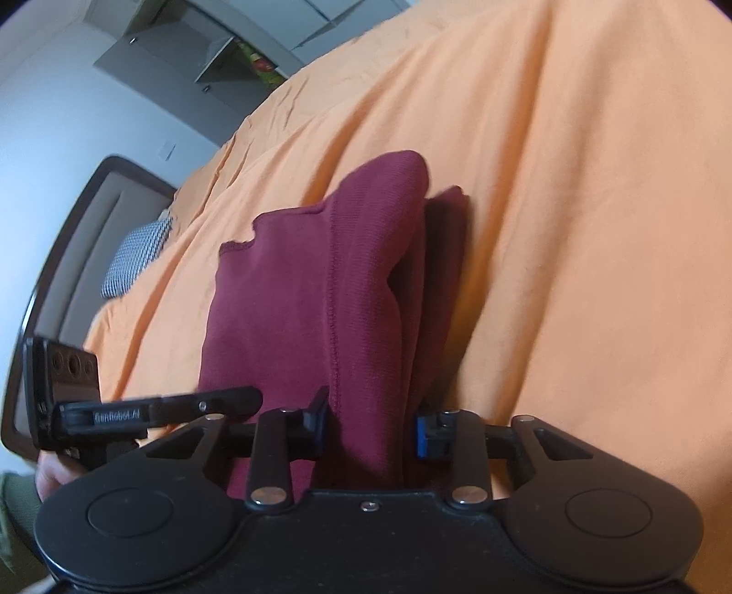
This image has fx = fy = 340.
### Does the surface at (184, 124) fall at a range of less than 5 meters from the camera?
Yes

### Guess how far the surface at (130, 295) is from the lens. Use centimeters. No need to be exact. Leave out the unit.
78

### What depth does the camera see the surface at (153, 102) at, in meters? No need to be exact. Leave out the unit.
1.83

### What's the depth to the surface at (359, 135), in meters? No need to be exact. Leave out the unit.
0.27

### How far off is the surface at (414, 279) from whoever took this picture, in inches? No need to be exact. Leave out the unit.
5

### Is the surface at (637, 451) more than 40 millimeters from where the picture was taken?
Yes

